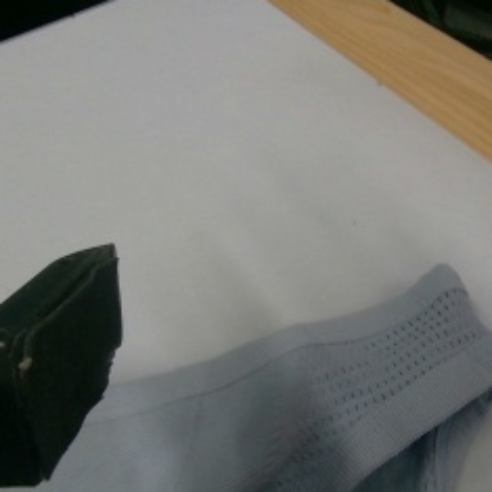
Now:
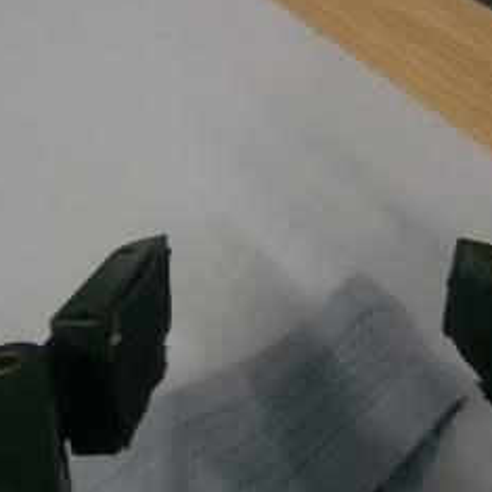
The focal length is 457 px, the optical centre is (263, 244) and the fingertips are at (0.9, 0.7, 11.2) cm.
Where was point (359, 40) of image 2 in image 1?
[409, 93]
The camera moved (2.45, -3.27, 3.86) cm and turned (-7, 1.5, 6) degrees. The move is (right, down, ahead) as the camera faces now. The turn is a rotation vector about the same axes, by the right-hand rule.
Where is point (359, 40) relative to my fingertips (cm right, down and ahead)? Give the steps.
Match in image 1: (409, 93)
Lens distortion: small
Corrected for the turn = (409, 93) rotated by (7, -1.5, -6) degrees = (383, 15)
Shift in y = 15 - 40 = -25 px
Pixels from centre = 15 - 244 = -229 px
Depth = (focal length * move down - pixels from centre * move ahead) / shift = (457 * (-3.27) - (-229) * 3.86) / (-25) = (-1494.39 - (-883.94)) / (-25) = -610.45 / (-25) = 24.4 cm
Right of the camera = (x - centre x) * depth / focal length = (359 - 263) * 24.4 / 457 = 5.1 cm
Down from the camera = (y - centre y) * depth / focal length = (40 - 244) * 24.4 / 457 = -10.9 cm
Offset = (right, down, depth) - fingertips = (5.1, -10.9, 24.4) - (0.9, 0.7, 11.2) = (4.2, -11.6, 13.2) cm
Between the fingers? no
